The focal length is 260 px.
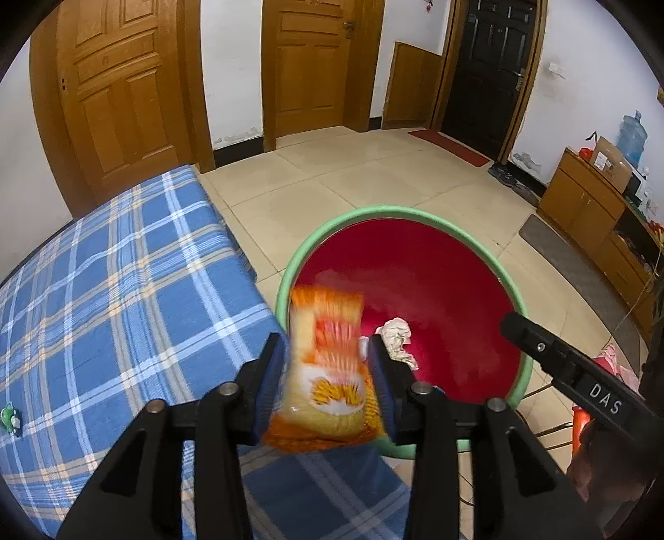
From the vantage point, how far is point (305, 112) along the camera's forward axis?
67.30 inches

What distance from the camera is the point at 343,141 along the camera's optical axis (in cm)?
175.1

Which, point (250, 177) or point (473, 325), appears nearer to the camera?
point (473, 325)

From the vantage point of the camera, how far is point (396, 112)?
1987mm

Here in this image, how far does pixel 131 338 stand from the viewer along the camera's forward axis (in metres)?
0.143

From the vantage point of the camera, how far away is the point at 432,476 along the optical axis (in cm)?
4.1

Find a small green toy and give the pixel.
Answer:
[10, 420]

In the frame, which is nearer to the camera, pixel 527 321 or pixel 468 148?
pixel 527 321

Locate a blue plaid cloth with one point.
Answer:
(103,299)

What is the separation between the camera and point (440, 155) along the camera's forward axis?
5.865ft

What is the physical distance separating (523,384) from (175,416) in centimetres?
22.6

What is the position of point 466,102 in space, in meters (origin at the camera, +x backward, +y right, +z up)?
(-1.873, 1.395, 1.744)

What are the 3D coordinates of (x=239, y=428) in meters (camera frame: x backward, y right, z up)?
(-0.060, -0.026, -0.044)

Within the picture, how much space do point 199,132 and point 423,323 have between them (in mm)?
1487

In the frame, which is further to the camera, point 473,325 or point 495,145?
point 495,145

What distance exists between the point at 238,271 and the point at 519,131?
8.425 feet

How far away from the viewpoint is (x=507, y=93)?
4.770ft

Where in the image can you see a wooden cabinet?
[589,204]

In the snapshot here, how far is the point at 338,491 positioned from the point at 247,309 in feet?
0.429

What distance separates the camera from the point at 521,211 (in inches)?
54.60
